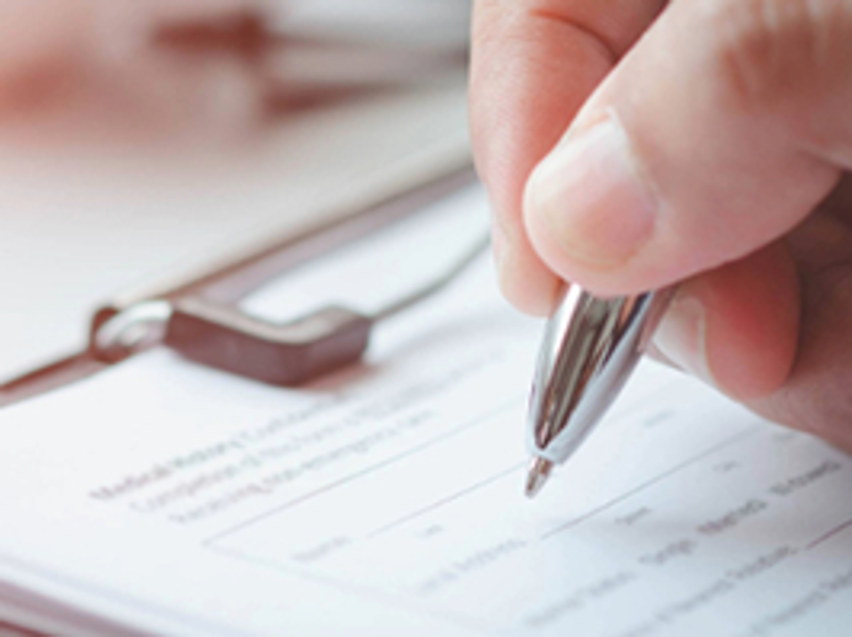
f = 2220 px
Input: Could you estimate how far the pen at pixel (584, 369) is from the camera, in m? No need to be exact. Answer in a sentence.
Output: From the viewpoint of this photo, the pen at pixel (584, 369) is 0.31 m away.
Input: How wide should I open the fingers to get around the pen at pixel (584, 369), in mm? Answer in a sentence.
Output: To fit around the pen at pixel (584, 369), the fingers should spread 12 mm.
